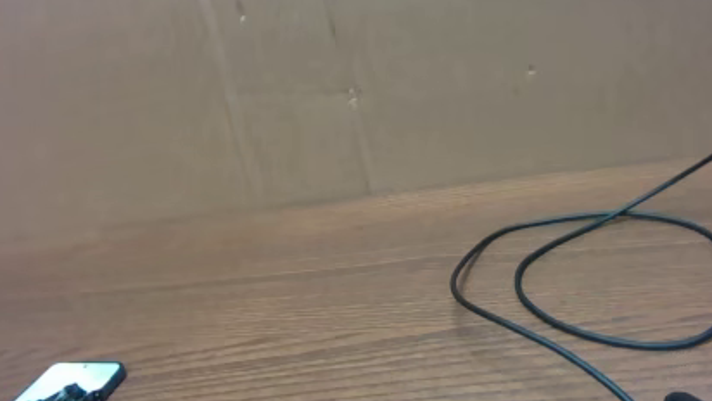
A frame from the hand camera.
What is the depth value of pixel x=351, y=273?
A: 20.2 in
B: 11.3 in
A
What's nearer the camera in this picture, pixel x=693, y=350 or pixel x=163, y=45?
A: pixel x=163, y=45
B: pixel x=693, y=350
B
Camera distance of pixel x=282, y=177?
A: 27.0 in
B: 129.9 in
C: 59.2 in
A
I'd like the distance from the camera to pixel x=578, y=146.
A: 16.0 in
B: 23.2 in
B
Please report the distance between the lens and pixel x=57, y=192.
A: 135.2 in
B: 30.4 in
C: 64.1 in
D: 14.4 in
B
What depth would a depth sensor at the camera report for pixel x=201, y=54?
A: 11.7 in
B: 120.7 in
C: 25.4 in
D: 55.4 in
C
